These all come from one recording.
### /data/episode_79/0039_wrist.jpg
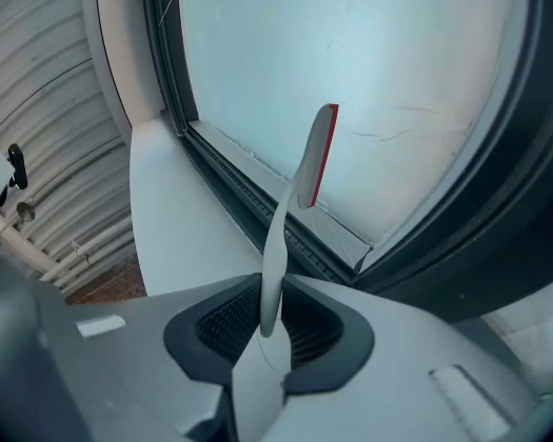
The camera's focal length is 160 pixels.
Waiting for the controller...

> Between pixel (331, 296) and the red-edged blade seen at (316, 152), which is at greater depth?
the red-edged blade seen at (316, 152)
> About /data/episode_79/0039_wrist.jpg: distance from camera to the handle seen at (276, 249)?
0.108m
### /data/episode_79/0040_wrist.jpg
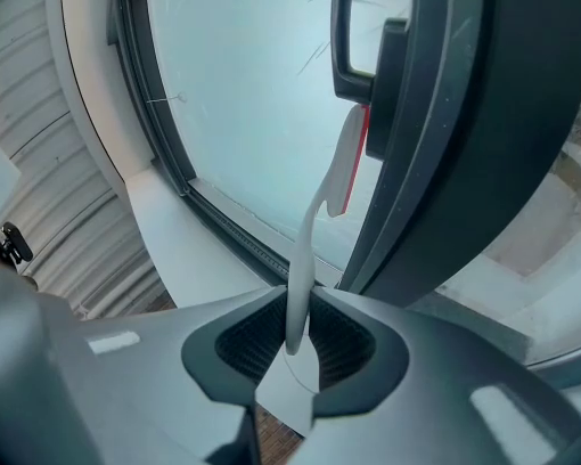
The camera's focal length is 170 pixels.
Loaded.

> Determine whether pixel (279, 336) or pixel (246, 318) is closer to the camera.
pixel (246, 318)
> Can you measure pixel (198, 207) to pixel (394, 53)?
0.717m
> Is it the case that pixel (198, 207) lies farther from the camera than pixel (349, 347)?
yes
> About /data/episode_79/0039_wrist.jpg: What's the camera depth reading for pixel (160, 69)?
0.297m
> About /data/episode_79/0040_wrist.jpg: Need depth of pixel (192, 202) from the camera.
0.651m
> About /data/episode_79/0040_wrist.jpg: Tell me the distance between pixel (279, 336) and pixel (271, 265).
0.348m
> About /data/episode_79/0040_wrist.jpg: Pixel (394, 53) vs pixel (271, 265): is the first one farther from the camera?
no
